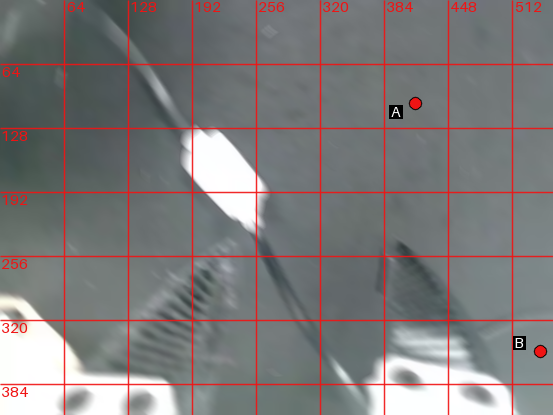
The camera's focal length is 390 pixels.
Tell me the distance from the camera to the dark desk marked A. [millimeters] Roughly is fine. 282 mm
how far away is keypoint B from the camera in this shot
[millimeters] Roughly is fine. 380 mm
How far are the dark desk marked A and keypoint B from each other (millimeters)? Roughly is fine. 285 mm
